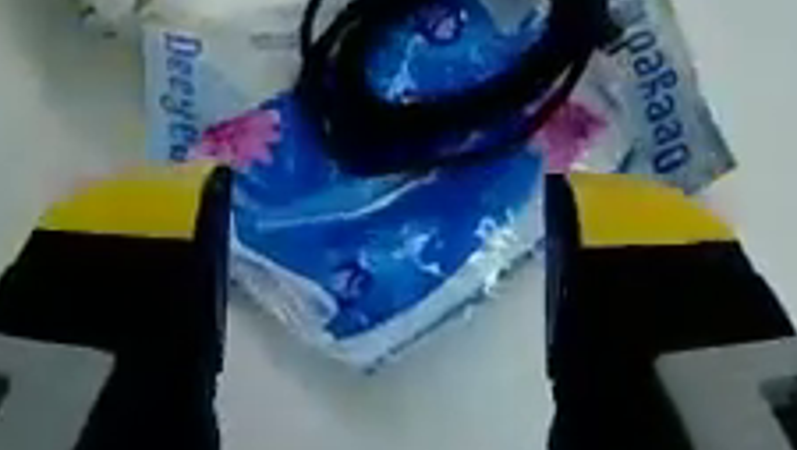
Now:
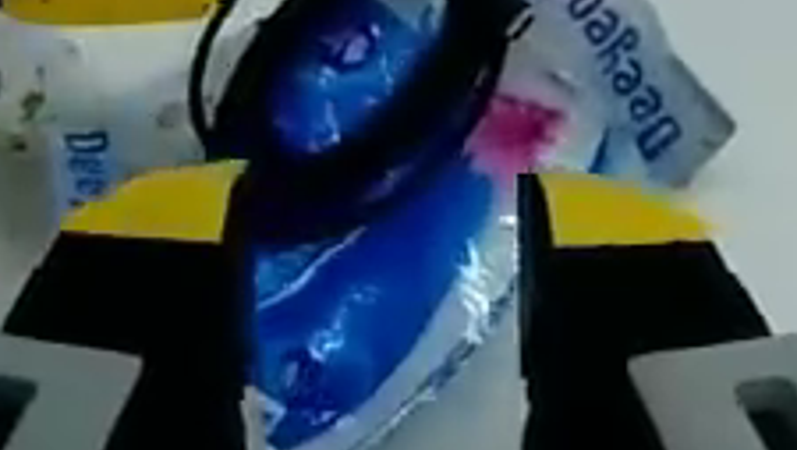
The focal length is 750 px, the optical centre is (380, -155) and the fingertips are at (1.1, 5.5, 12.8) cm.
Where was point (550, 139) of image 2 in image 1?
[591, 140]
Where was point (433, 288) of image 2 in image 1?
[470, 237]
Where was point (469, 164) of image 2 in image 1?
[527, 145]
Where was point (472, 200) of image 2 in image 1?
[520, 174]
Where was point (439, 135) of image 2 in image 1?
[513, 116]
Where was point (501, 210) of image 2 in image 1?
[540, 186]
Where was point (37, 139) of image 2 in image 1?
[134, 33]
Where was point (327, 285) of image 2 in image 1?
[392, 214]
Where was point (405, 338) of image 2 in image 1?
[440, 272]
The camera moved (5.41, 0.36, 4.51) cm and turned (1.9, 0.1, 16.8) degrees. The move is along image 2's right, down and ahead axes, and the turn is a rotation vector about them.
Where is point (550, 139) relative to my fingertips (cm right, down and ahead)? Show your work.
Match in image 1: (591, 140)
Lens distortion: too large to triangulate
Estimated depth ≈ 19.8 cm
Right of the camera ≈ 4.9 cm
Down from the camera ≈ 8.4 cm
Offset = (right, down, depth) - fingertips = (4.9, 8.4, 19.8) - (1.1, 5.5, 12.8) = (3.8, 2.9, 7.0) cm
Between the fingers? no
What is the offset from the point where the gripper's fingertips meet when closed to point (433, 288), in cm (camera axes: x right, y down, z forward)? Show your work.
Match in image 1: (470, 237)
Lens distortion: too large to triangulate
Estimated depth ≈ 17.5 cm
Right of the camera ≈ 1.4 cm
Down from the camera ≈ 11.9 cm
Offset = (right, down, depth) - fingertips = (1.4, 11.9, 17.5) - (1.1, 5.5, 12.8) = (0.3, 6.4, 4.7) cm
Between the fingers? no
